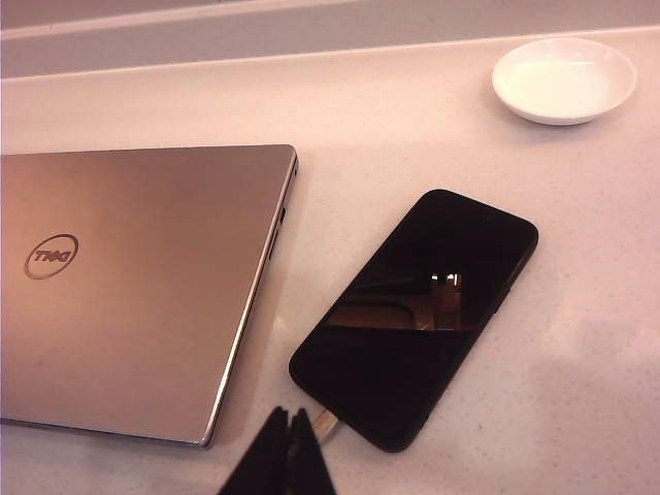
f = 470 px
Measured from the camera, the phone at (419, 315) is twenty-seven centimetres away.
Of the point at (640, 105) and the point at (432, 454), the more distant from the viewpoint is the point at (640, 105).
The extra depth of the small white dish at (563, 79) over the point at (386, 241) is seven centimetres.
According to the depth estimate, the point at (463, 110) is thirty-nine centimetres from the camera.
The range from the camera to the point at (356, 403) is twenty-five centimetres.
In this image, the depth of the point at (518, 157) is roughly thirty-five centimetres.
